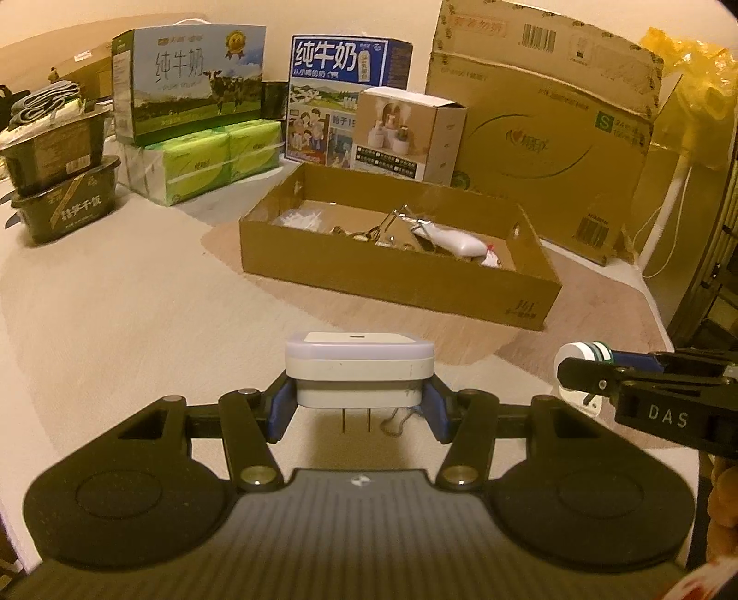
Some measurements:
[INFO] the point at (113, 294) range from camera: 12.1 inches.
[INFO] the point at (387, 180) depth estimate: 19.3 inches.
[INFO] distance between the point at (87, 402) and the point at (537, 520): 11.9 inches.
